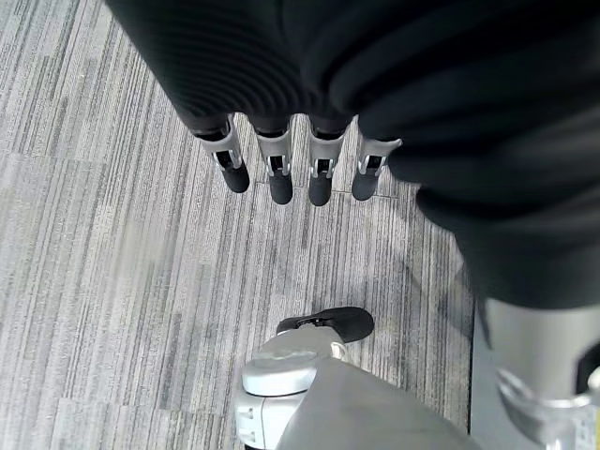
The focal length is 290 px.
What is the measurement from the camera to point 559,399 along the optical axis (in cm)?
9.0

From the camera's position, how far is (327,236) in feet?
1.85

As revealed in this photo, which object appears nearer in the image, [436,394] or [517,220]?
[517,220]

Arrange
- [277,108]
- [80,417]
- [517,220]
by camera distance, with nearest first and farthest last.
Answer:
[517,220] → [277,108] → [80,417]

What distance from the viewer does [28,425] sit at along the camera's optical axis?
503mm

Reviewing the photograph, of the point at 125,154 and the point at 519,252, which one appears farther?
the point at 125,154

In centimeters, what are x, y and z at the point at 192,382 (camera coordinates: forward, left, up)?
(52.7, 20.3, -25.4)

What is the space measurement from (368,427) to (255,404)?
10.8 centimetres

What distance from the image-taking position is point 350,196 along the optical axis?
0.57m

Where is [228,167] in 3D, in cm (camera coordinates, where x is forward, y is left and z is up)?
(15.1, 4.0, 3.8)

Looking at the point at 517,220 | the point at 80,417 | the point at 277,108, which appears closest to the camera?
the point at 517,220

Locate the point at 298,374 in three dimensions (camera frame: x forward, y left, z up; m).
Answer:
(0.210, 0.005, -0.095)

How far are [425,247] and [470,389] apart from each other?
26.4 cm

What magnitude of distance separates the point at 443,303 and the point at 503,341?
0.51 meters

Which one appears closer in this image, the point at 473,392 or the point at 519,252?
the point at 519,252

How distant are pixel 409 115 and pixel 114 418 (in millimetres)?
666

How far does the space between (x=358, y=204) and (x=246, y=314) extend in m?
0.30

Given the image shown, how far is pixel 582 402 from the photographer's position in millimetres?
89

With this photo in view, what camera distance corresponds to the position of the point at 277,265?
0.56m

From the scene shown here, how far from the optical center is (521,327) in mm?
79

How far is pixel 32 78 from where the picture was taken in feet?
1.92

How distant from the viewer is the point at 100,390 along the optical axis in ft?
1.70

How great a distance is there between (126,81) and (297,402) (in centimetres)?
68.5
